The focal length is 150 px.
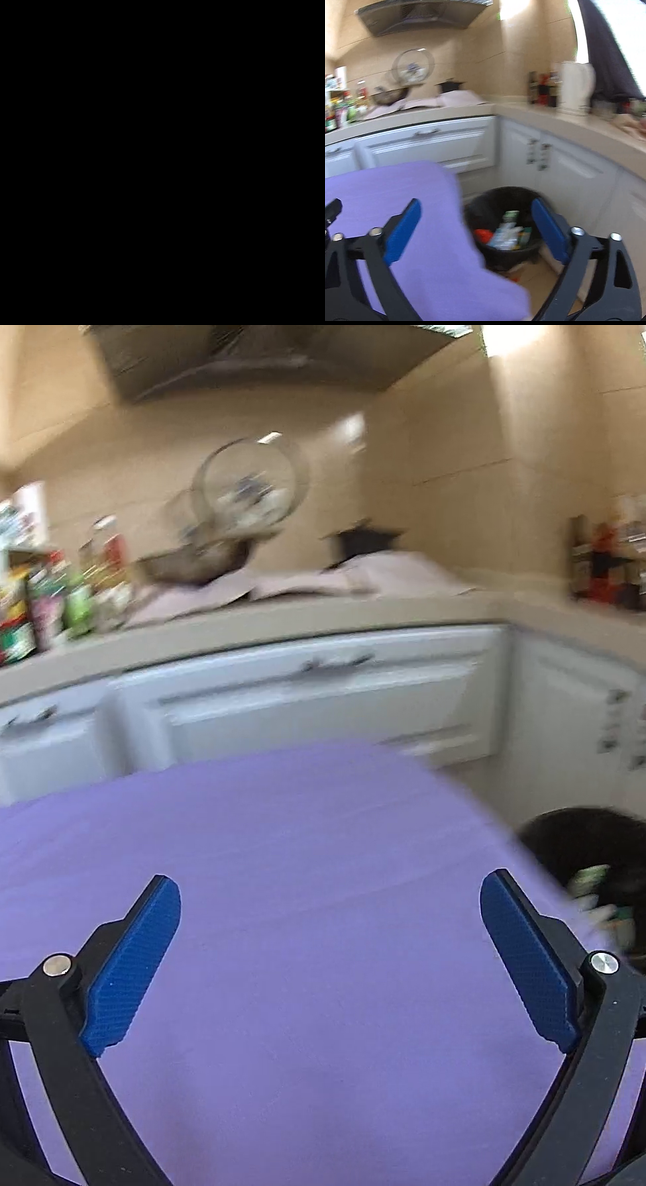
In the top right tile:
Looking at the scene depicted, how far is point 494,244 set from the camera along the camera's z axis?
1.350 feet

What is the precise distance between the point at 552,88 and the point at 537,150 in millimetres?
452

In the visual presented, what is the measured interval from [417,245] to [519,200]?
1.276ft

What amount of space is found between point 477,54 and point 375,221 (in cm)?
141.4

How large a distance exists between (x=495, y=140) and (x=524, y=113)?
313mm

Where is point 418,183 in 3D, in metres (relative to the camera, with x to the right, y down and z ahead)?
(-0.201, 0.070, 0.422)

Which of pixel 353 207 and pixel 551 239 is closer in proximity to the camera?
pixel 551 239

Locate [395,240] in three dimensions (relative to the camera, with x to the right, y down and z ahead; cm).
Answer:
(-4.6, 4.2, 6.1)

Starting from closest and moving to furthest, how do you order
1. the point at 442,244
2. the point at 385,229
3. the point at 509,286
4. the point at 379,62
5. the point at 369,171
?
1. the point at 385,229
2. the point at 509,286
3. the point at 442,244
4. the point at 369,171
5. the point at 379,62

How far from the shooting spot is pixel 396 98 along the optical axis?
77.9 centimetres

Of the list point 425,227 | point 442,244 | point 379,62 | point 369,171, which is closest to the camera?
point 442,244

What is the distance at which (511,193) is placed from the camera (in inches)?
21.09

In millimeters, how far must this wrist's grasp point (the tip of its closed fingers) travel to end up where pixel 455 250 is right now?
169

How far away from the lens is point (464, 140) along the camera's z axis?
2.673 ft

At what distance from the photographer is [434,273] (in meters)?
0.19

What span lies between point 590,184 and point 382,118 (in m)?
0.92

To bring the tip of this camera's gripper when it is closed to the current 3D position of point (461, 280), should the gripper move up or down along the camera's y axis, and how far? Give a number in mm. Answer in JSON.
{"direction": "down", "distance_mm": 152}

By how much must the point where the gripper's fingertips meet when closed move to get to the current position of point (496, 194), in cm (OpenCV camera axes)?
(4.5, 8.4, 40.1)

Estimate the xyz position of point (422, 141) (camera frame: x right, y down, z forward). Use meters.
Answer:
(-0.318, -0.094, 0.718)

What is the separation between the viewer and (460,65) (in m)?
1.15

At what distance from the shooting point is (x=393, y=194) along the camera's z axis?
368 millimetres

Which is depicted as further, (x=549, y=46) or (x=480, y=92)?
(x=480, y=92)

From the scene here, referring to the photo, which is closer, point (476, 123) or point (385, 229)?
point (385, 229)

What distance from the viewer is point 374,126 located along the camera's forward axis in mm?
603

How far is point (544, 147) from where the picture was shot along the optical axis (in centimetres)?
55.6

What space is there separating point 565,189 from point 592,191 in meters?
0.12

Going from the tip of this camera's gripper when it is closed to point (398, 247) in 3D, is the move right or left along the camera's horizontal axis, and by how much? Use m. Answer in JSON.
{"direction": "left", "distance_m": 0.040}
